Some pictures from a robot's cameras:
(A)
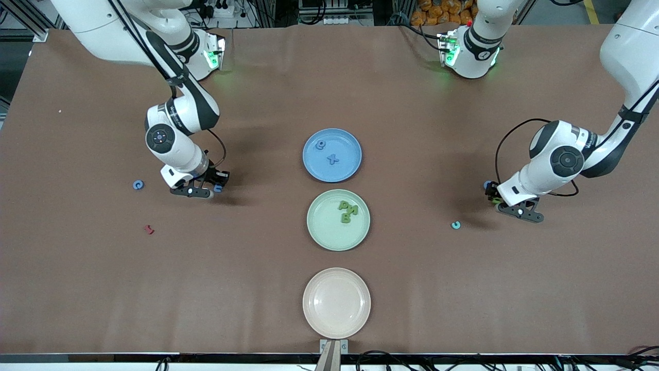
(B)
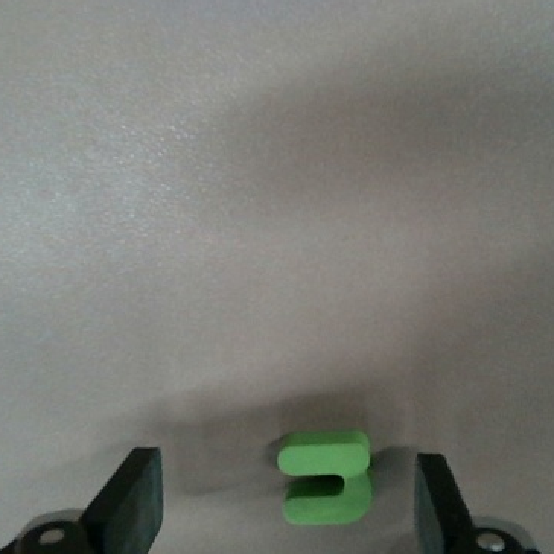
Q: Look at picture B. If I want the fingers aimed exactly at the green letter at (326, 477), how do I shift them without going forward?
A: 1.1 cm right and 0.5 cm up
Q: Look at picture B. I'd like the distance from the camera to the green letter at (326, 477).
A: 16.3 cm
